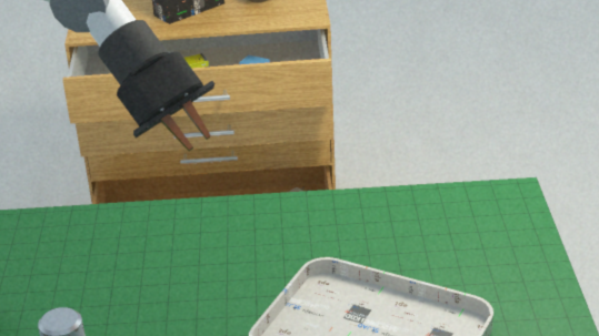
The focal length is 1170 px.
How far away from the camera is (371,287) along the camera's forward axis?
1644mm

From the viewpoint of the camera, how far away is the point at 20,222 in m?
1.82

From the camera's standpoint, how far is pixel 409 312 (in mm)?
1595

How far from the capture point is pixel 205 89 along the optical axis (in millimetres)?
1398

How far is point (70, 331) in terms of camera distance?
4.558ft

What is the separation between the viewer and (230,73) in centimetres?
250.6

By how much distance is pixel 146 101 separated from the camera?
1.36m

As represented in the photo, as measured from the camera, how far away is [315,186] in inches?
116.09

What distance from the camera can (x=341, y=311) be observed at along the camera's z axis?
1603 mm
